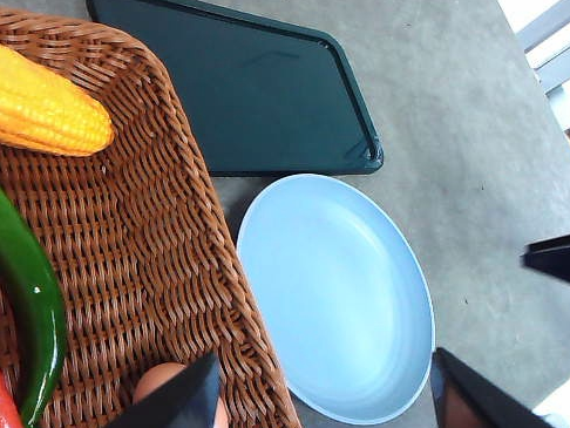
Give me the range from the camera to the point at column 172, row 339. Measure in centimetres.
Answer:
It's roughly 31.8 cm from the lens.
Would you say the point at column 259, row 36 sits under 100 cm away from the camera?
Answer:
yes
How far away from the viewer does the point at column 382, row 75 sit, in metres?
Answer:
The depth is 0.639 m.
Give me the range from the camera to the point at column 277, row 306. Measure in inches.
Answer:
The camera is 15.7 in from the point at column 277, row 306.
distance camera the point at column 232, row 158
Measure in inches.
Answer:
That's 16.9 in.
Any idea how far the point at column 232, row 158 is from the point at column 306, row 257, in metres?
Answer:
Estimated: 0.099 m.
